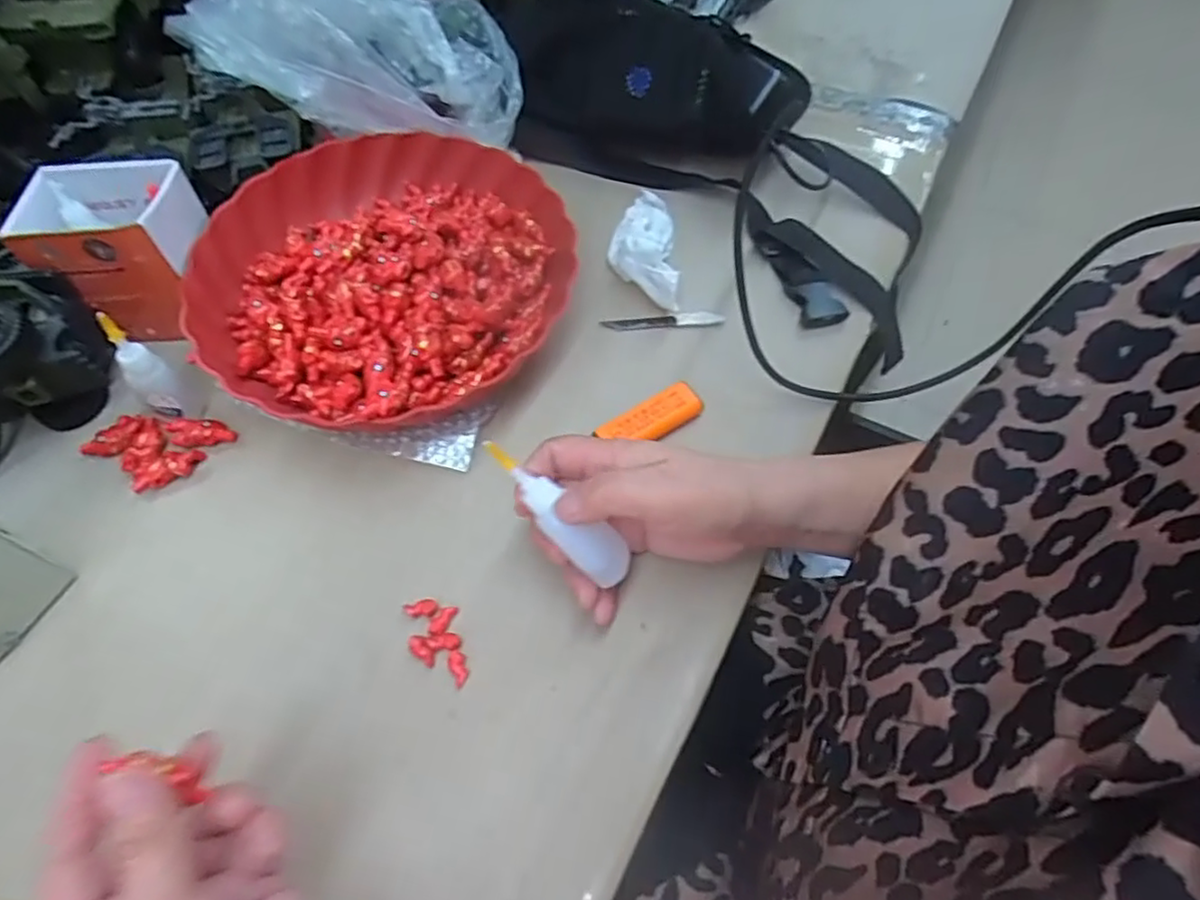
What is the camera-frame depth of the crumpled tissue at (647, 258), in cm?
48.3
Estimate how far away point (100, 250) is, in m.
0.414
